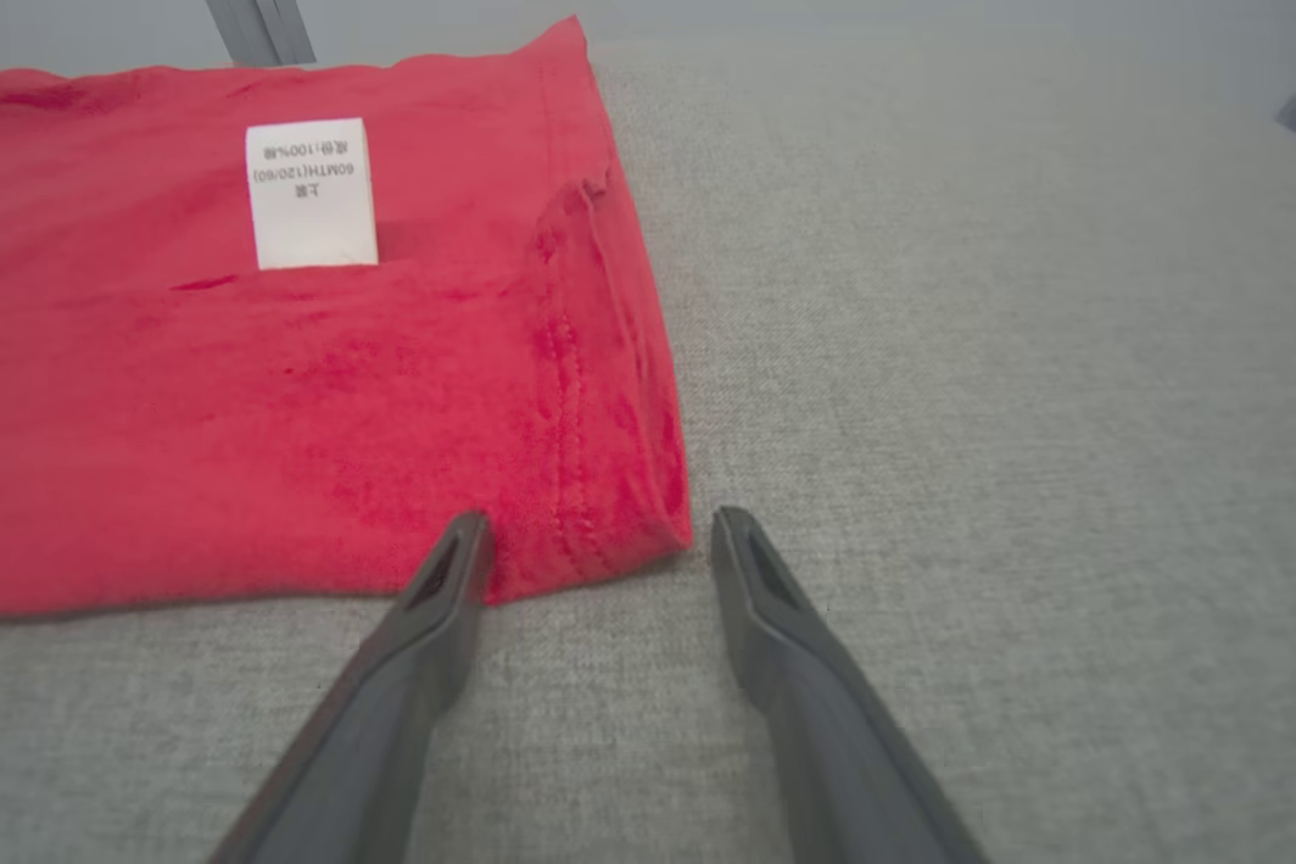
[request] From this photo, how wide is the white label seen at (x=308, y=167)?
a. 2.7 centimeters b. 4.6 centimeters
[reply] a.
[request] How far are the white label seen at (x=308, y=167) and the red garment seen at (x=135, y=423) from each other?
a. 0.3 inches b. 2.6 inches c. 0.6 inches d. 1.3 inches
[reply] b.
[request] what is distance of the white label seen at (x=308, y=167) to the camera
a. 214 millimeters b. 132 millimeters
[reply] b.
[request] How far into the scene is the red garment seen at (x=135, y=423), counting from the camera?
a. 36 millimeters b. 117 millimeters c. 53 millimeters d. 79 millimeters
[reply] b.
